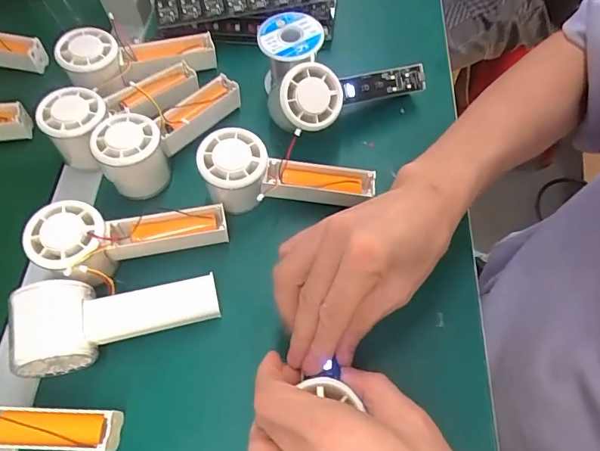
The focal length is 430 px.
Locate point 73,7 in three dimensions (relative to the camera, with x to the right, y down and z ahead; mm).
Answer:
(-309, -297, 593)

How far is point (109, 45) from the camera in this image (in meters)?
0.427

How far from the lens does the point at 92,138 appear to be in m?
0.371

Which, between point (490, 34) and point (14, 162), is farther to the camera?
point (490, 34)

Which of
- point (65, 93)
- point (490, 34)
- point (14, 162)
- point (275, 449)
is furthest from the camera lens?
point (490, 34)

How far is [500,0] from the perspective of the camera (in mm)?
807

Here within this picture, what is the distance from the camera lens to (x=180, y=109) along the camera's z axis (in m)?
0.411

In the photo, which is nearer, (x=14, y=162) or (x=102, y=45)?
(x=102, y=45)

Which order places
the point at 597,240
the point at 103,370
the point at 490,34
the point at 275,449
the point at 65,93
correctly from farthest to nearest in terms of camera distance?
the point at 490,34, the point at 65,93, the point at 103,370, the point at 597,240, the point at 275,449

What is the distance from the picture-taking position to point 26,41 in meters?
0.471

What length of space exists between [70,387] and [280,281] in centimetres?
19.0

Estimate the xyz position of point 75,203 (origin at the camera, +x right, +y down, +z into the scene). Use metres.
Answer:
(-0.177, -0.017, 0.344)

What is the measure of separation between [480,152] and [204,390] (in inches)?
11.11

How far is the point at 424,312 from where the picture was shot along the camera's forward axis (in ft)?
1.158

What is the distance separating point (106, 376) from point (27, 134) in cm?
26.5

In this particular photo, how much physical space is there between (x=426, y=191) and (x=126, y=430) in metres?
0.289

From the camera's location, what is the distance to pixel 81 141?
387mm

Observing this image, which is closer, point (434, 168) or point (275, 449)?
point (275, 449)

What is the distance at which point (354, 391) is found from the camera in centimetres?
27.5

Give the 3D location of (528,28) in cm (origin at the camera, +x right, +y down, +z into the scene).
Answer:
(43.8, -37.7, 83.3)

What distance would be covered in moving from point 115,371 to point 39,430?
6.4 centimetres

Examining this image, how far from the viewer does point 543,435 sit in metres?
0.336

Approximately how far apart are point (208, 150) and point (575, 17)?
0.312 m
